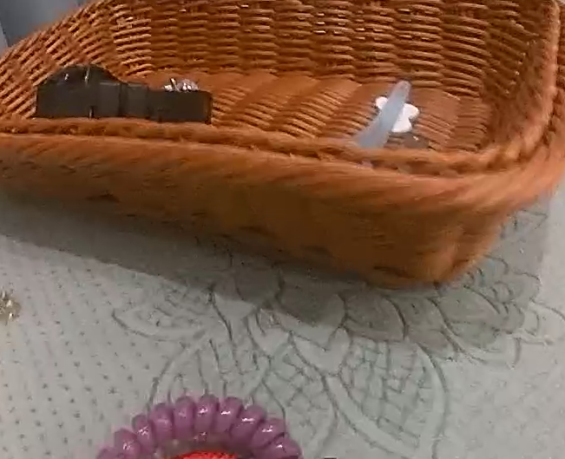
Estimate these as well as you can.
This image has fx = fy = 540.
Say whether point (397, 247) is located less than 8 cm from the camera that shot this. Write 1 for yes and 0 for no. 0
Depth to point (290, 444), please. 11.7 cm.
Checking: how far is point (432, 71) from point (397, 247)? 15.4 cm.
How far away does point (128, 350) sit from the point where this was shot? 16.4 cm.
What's farther from the viewpoint: point (133, 442) or point (313, 59)? Point (313, 59).
Compute the depth of point (275, 181) in camera coordinates. 12.3 cm.
